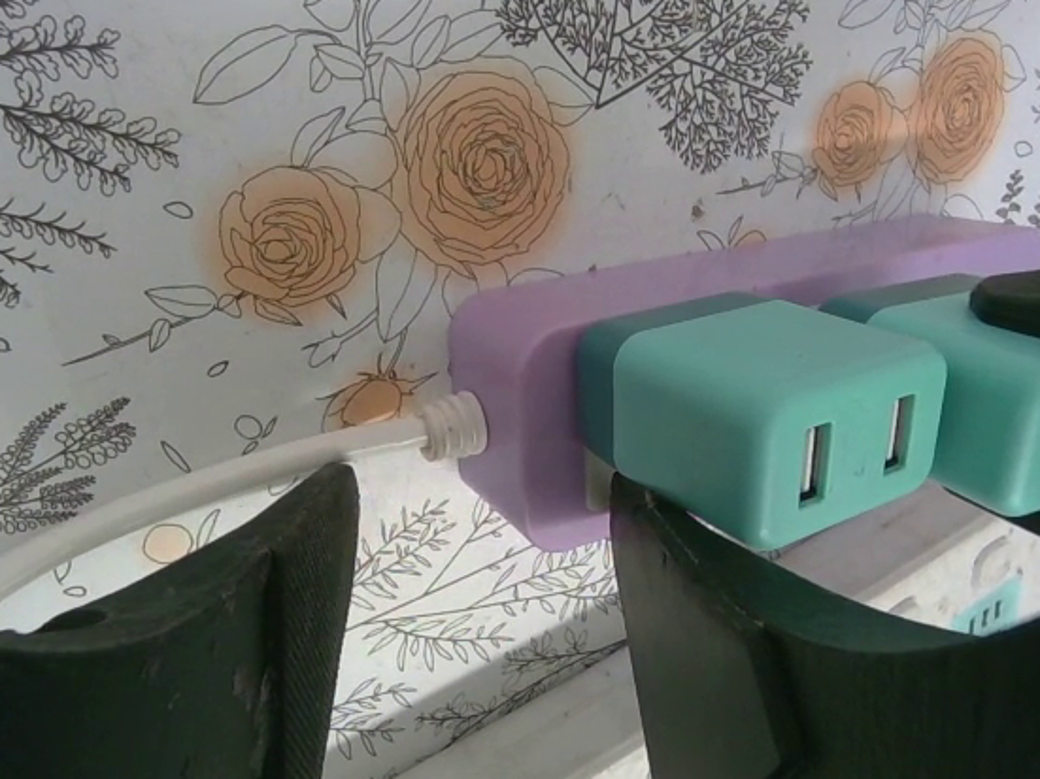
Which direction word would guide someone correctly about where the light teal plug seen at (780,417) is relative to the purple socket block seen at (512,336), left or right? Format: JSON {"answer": "right"}
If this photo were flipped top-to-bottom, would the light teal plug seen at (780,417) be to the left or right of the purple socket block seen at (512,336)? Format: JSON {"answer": "right"}
